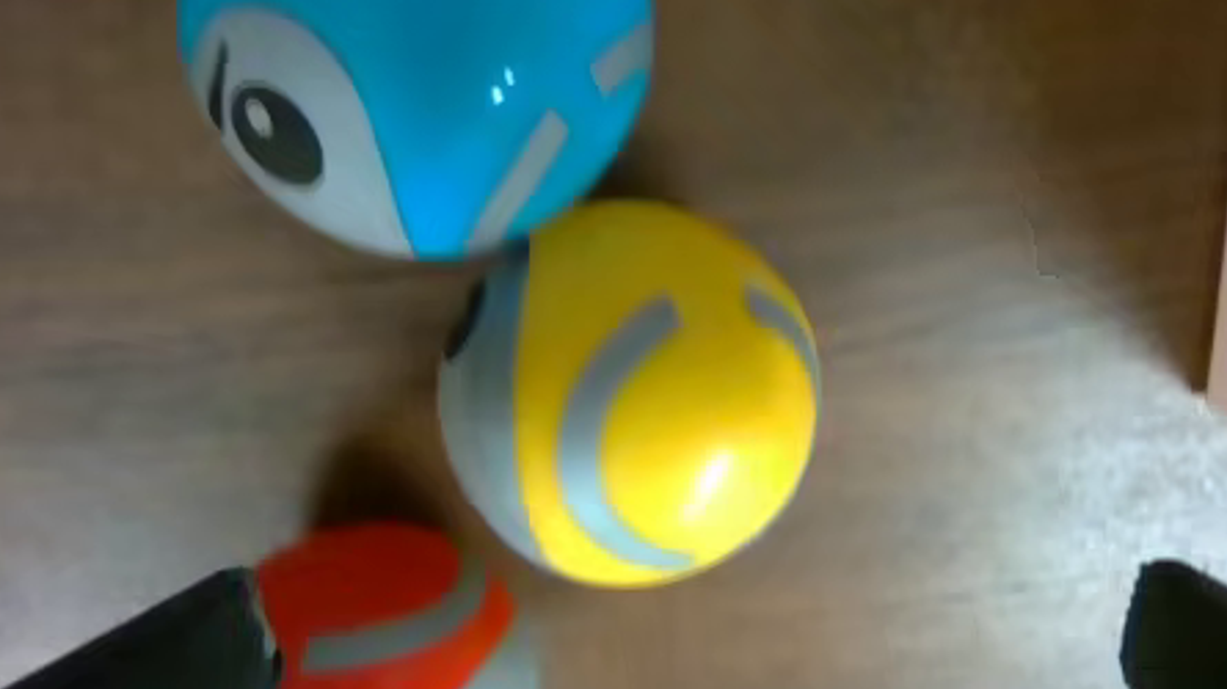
the yellow ball camera distance	12 cm
width of the yellow ball in scene	6 cm
